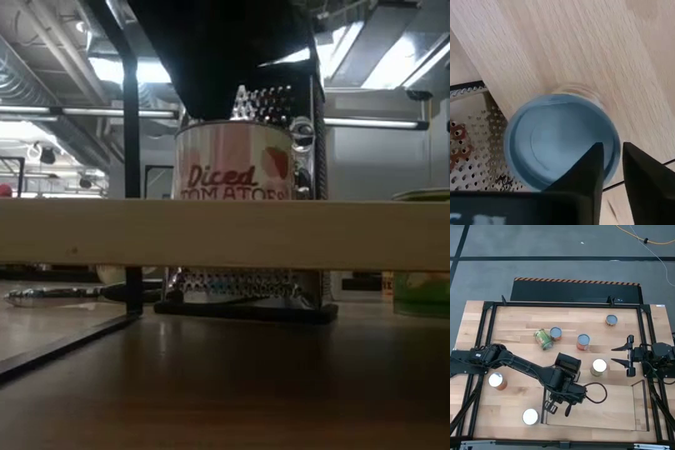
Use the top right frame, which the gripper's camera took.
### In the left-right direction, how far is the can located at 560,144 from the fingers, in cm? A rough figure will do. Digits only. Count right as positive.
-3

### What's the distance to the can located at 560,144 from the camera position, in cm? A rough figure will do. Digits only.
11

